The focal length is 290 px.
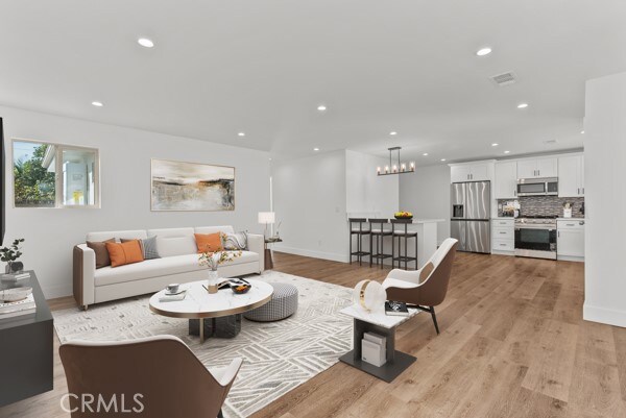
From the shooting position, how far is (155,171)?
202 inches

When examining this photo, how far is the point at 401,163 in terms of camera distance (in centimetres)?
850

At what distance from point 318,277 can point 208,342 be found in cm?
269

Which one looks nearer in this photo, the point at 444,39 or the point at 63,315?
the point at 444,39

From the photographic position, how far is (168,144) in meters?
5.28

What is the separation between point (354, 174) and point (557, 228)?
488 cm

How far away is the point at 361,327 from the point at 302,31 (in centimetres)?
243

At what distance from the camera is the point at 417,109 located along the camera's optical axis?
4.04 meters

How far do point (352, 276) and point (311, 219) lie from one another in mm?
2475

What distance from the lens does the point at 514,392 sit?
77.8 inches

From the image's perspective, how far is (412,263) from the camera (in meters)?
6.26

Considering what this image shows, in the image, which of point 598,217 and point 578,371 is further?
point 598,217

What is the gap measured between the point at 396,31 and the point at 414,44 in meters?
0.26

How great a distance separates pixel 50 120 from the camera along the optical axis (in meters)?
4.11

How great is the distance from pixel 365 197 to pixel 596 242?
451 cm

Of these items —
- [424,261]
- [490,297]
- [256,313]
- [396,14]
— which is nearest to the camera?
[396,14]

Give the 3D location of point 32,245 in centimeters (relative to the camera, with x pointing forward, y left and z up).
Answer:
(396, 384, -50)

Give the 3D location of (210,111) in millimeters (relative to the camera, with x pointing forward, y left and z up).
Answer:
(4023, 1434, 1368)

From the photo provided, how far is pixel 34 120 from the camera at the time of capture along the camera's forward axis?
13.1 feet

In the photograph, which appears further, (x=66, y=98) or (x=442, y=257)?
(x=66, y=98)

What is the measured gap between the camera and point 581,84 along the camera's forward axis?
322 cm

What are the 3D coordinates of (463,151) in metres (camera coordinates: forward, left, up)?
(6.96, -3.64, 1.39)

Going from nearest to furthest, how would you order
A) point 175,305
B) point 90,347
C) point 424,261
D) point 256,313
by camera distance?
1. point 90,347
2. point 175,305
3. point 256,313
4. point 424,261
